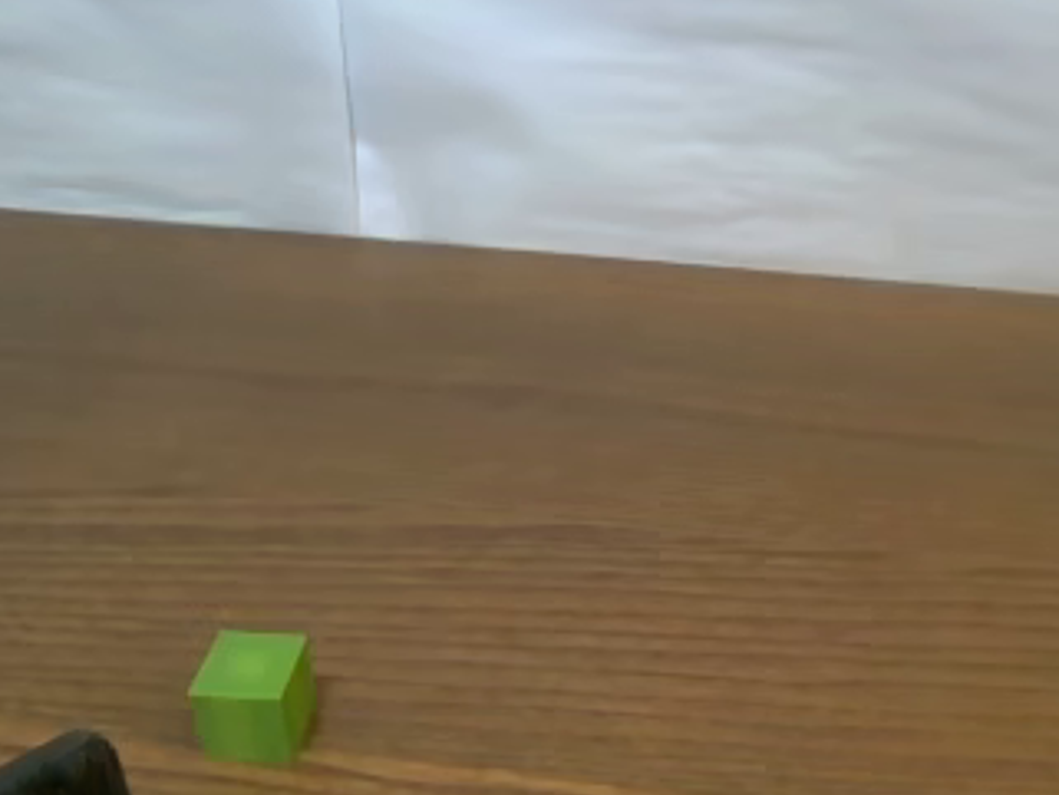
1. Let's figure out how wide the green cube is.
1.4 inches.
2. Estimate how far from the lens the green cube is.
12.0 inches.
